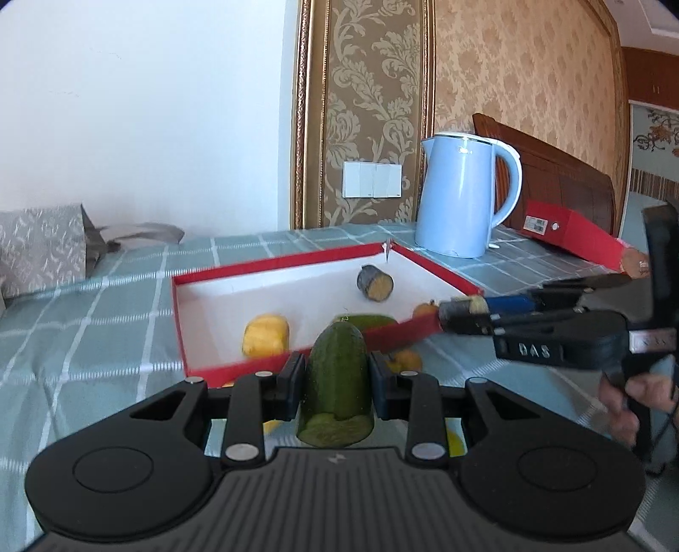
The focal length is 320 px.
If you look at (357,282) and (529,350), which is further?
(357,282)

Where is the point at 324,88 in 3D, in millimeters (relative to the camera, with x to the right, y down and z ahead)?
(-27, -444, 630)

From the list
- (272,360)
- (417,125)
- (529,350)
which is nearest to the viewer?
(529,350)

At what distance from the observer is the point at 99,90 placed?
0.47 m

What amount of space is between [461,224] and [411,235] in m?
0.14

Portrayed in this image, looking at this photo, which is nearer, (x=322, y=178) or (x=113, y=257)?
(x=113, y=257)

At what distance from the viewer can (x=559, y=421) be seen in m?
0.06

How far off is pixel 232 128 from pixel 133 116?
25.0cm

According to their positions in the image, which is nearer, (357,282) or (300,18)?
(357,282)

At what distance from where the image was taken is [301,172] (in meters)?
0.68

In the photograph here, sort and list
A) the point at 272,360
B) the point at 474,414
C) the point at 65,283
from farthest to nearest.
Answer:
the point at 65,283
the point at 272,360
the point at 474,414

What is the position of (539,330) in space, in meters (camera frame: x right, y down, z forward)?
(0.120, 0.029, 0.159)

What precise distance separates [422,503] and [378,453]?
1.7 cm

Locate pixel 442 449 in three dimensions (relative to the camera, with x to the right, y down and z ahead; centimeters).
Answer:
(2.3, 3.7, 6.0)

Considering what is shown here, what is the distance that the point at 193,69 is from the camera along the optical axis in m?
0.56

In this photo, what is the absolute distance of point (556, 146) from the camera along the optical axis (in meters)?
1.20

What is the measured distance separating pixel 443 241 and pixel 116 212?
72.7cm

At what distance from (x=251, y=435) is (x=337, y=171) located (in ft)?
2.38

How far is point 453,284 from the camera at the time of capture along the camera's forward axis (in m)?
0.38

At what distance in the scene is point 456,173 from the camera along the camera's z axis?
1.724 feet

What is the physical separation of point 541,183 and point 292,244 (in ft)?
3.58

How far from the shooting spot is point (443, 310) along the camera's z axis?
0.829ft

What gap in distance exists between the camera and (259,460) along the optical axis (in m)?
0.06
